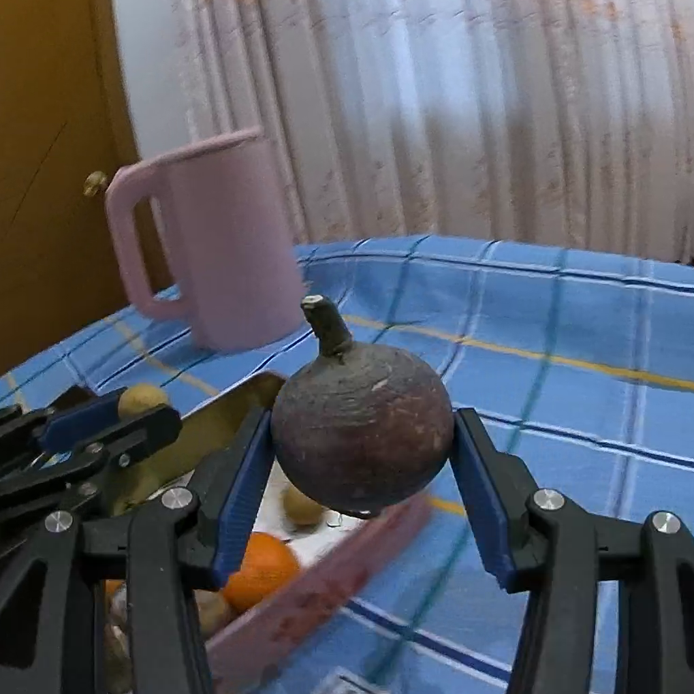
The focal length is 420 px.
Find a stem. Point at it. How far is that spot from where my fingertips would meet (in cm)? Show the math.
Where the fingertips would meet: pixel (361, 424), depth ≈ 12.9 cm
Stem: pixel (318, 308), depth ≈ 10.5 cm
Ahead = object depth − fingertip depth = 10.5 − 12.9 = -2.4 cm
Right of the fingertips ≈ -1.1 cm
Down from the fingertips ≈ -3.7 cm
Total distance = √(ahead² + right² + down²) = √((-2.4)² + (-1.1)² + (-3.7)²) = 4.5 cm
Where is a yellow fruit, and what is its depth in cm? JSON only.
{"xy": [140, 398], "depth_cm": 16.6}
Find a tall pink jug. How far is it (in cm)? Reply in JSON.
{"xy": [216, 191], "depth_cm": 35.8}
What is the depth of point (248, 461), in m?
0.091
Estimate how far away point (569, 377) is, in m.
0.286
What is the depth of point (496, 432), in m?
0.256
